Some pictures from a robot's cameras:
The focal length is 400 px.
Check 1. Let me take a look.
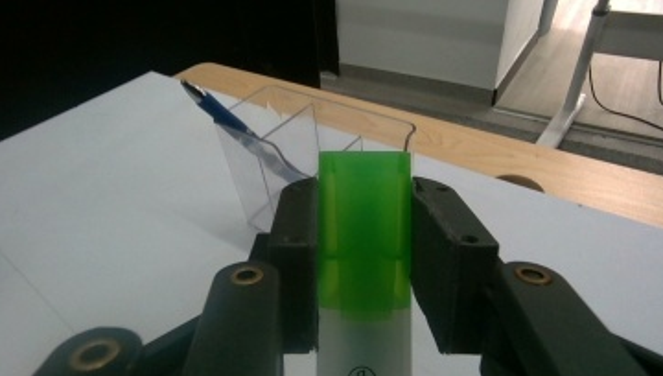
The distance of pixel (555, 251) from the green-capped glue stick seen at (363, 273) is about 250 mm.
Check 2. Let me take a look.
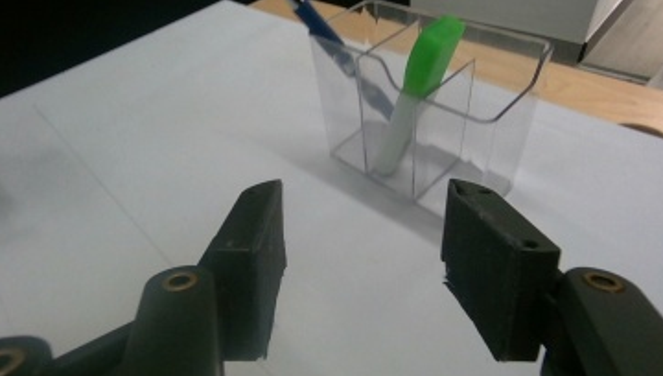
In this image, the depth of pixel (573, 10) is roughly 1446 mm.
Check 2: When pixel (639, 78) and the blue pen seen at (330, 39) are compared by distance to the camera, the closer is the blue pen seen at (330, 39).
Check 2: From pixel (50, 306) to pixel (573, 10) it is 1750 mm.
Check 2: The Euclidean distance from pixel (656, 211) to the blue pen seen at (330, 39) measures 226 mm.
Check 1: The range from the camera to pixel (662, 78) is 1720 mm.
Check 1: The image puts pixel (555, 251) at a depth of 288 mm.
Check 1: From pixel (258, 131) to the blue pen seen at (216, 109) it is 42 mm.
